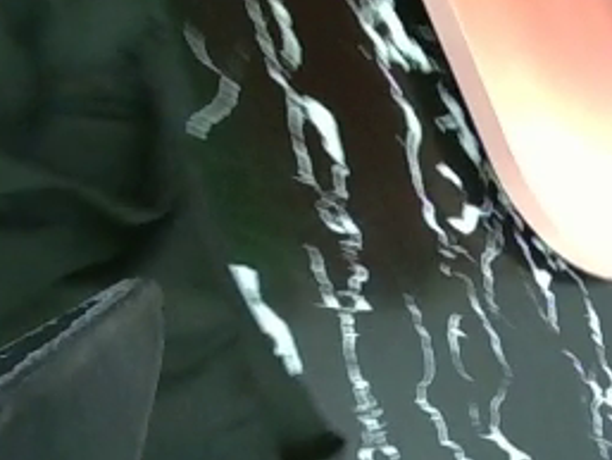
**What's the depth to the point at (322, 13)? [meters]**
0.378 m.

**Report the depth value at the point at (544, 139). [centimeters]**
39.6 cm.

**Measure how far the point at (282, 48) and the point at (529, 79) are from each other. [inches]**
4.3 in.

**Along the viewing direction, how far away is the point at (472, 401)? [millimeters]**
387 mm.

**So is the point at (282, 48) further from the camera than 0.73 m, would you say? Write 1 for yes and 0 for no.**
0

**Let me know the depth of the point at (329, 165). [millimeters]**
368 mm.

